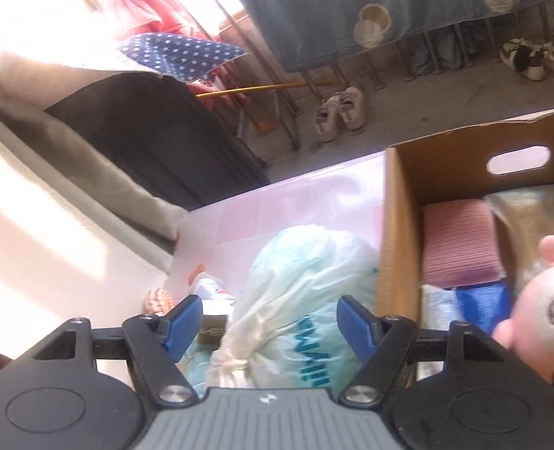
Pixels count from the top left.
Is pixel [284, 385] in excess of 410 millimeters from the lens? (Y/N)
=> N.
So is pixel [209, 119] further from the camera than 700 millimeters, would you say? (Y/N)
=> Y.
Which is nearer to the camera, would you say: pixel [370, 114] or pixel [53, 143]?
=> Pixel [53, 143].
